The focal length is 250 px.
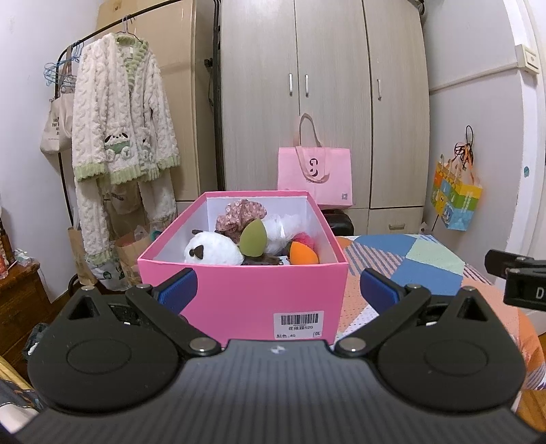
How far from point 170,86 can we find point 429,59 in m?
1.40

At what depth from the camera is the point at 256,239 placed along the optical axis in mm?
373

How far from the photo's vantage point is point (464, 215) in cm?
79.7

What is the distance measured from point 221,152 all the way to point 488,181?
120.0 centimetres

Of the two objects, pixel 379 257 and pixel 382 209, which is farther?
pixel 382 209

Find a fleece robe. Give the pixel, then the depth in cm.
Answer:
(119, 136), 81.7 cm

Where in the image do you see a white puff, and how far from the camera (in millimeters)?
[283, 229], 408 millimeters

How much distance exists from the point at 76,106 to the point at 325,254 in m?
0.94

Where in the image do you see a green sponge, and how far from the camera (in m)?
(253,238), 0.372 m

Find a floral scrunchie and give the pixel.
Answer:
[241,214]

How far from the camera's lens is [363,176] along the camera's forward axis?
1.18 m

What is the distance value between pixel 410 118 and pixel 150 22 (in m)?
1.52

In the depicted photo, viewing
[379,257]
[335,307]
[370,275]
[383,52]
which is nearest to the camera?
[370,275]

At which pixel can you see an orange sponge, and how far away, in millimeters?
(303, 254), 369 millimeters

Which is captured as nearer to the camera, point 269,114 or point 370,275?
point 370,275

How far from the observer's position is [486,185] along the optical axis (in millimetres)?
718

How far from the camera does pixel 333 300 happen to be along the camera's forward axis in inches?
9.06

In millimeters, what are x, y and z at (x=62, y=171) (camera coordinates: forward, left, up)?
(1039, 1190, 218)

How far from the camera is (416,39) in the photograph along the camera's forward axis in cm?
96.3

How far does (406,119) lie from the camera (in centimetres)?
109.8

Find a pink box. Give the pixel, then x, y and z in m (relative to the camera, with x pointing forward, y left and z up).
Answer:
[246, 294], at (0.226, 0.027, -0.077)

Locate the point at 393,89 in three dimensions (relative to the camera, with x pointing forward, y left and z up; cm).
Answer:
(105.5, -58.0, 59.7)

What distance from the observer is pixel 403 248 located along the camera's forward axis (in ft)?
1.57
